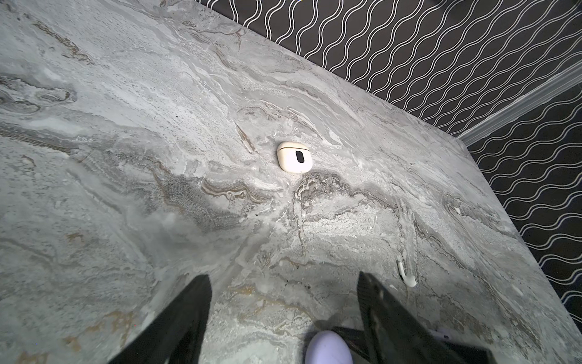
Taken left-right from the claw, the cream charging case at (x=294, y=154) is located 15 mm right.
The cream charging case lies at roughly 288 mm from the camera.
